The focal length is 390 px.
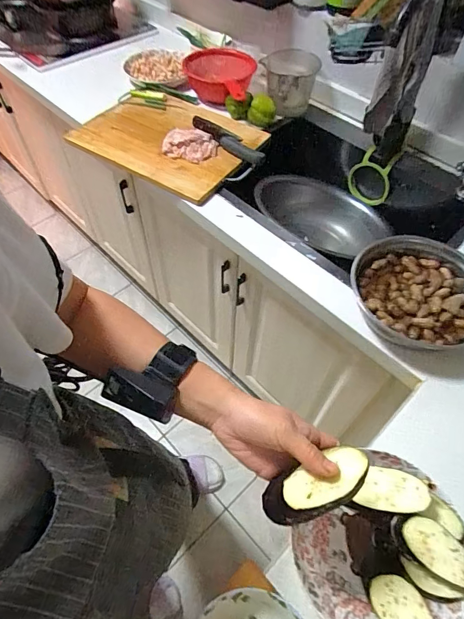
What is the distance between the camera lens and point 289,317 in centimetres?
83.9

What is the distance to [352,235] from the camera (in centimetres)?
97.0

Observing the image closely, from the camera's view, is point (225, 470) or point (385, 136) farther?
point (225, 470)

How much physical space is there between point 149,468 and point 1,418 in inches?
11.24

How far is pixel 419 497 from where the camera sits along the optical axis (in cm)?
43.8

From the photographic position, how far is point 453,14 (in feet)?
2.545

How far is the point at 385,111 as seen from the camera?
81.3 cm

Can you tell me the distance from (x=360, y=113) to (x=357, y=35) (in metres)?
0.223

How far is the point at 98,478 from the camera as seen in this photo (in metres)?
0.328

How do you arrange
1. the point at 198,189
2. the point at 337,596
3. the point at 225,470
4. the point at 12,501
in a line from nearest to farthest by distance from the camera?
the point at 12,501, the point at 337,596, the point at 198,189, the point at 225,470

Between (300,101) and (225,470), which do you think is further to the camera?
(225,470)

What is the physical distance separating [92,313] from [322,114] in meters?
0.910

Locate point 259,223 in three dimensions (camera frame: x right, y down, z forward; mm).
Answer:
(56, -175, 782)

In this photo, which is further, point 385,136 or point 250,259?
point 385,136

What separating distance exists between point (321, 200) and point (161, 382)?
31.34 inches

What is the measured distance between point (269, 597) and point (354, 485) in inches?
5.84

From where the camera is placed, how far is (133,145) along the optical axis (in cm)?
89.3

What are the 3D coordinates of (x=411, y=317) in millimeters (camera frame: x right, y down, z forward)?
(284, 13, 613)

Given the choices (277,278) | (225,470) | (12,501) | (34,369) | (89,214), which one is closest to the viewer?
(12,501)

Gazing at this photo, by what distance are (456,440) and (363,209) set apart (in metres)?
0.614

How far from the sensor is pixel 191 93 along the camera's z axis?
101.2 cm

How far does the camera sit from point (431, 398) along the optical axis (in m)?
0.583

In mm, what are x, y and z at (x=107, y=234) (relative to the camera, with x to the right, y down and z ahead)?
(-499, -300, 1543)
